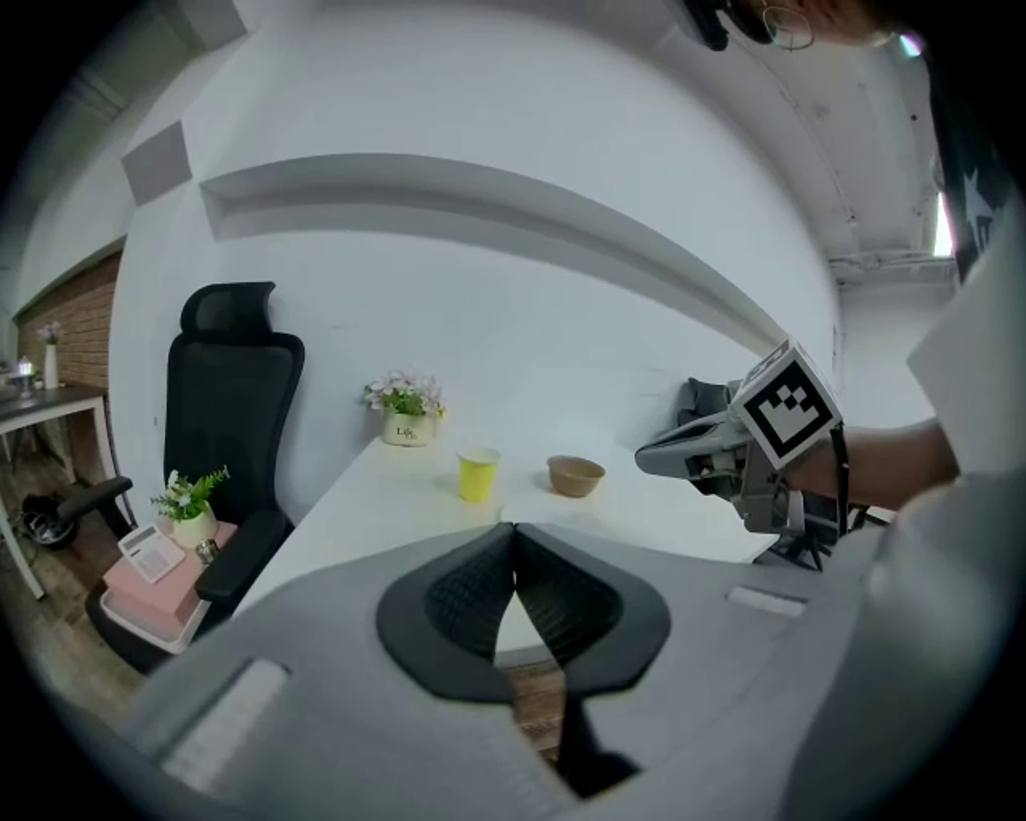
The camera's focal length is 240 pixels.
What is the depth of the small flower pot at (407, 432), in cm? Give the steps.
Physical size ≈ 12.3 cm
Opposite edges: (384, 427), (433, 432)
Apparent size = sqrt((433 - 384)^2 + (432 - 427)^2) = 49 px
Depth = focal length * physical size / apparent size = 240 * 12.3 / 49 = 60.2 cm
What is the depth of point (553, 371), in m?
0.75
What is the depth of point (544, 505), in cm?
38.4
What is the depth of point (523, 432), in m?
0.76
